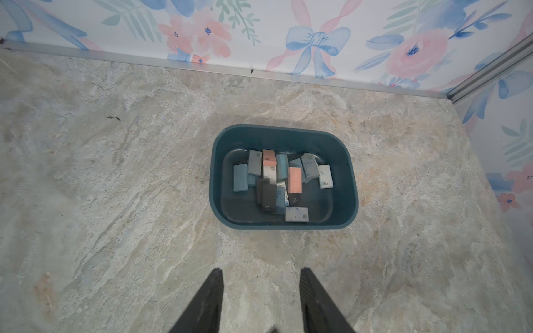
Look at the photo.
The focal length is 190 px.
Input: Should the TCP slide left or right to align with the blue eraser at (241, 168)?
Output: Left.
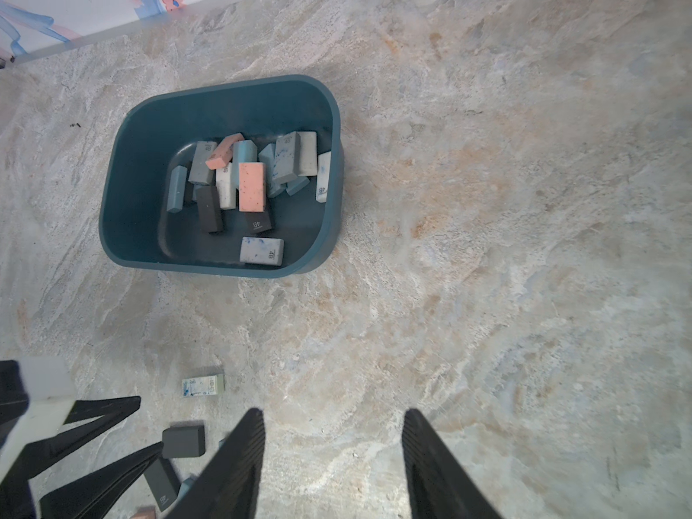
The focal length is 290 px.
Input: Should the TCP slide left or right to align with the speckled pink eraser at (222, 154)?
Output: Left.
